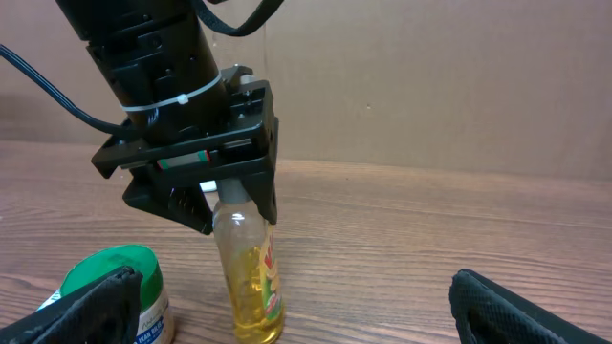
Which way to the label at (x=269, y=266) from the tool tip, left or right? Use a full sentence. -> The label at (x=269, y=266) is positioned to the gripper's left.
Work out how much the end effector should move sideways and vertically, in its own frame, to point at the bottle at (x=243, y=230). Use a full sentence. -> The alignment correction needed for the bottle at (x=243, y=230) in the tool frame is 0.043 m left and 0.058 m down.
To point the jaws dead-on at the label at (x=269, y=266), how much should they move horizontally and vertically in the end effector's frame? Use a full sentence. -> The sideways and vertical offset from the gripper's axis to the label at (x=269, y=266) is 0.027 m left and 0.098 m down.
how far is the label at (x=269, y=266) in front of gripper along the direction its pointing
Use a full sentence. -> Along where the gripper points, the separation between its tips and the label at (x=269, y=266) is 0.118 m.
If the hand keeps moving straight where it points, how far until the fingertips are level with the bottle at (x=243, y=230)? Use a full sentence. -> In the pointing direction, the distance still to close between the jaws and the bottle at (x=243, y=230) is 0.109 m.
